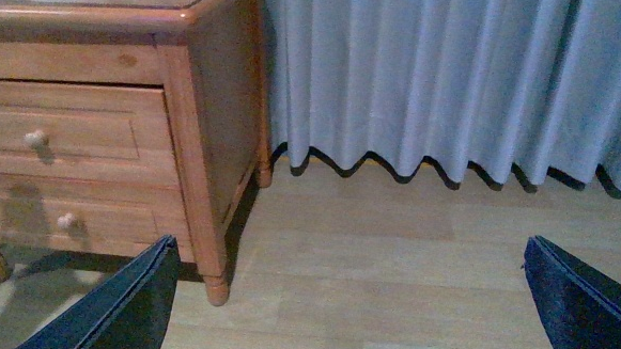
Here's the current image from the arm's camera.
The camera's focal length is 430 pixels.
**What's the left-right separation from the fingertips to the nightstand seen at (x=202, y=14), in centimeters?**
left: 13.4 cm

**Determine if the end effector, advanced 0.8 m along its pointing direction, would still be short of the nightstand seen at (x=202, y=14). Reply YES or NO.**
NO

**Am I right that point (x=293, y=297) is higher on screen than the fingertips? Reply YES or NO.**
NO

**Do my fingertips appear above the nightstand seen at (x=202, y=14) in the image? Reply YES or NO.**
NO

